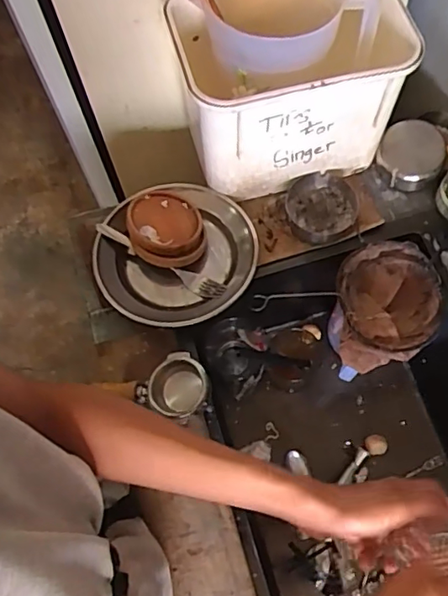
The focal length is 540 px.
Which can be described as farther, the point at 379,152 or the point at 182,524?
the point at 379,152

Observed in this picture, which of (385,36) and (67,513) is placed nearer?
(67,513)

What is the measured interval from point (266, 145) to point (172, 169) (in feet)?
1.21

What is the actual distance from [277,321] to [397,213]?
27.3 cm

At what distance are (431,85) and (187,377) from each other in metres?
0.57

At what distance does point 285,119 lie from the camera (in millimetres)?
645

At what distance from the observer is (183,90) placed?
2.620ft

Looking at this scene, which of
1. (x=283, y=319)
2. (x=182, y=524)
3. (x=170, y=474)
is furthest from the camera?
(x=283, y=319)

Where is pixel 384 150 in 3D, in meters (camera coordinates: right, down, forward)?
(0.243, -0.221, 0.811)

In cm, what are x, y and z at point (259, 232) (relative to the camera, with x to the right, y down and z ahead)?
(5.2, -9.2, 77.1)

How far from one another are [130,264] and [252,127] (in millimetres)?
252

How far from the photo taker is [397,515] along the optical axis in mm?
462

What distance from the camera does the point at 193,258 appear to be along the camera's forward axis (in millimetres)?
726

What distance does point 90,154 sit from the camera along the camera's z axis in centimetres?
90.8

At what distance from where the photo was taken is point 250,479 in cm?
48.9

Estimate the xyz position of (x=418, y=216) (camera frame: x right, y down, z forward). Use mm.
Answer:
(282, -117, 774)

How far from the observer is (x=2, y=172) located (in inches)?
78.62

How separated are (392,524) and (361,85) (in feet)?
1.53

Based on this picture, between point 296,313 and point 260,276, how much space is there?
7.99 inches

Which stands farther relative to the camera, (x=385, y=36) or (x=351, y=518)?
(x=385, y=36)

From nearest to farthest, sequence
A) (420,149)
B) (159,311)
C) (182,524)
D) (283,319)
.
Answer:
(182,524)
(159,311)
(420,149)
(283,319)

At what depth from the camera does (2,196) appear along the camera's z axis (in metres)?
1.98

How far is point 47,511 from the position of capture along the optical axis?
42.9 cm
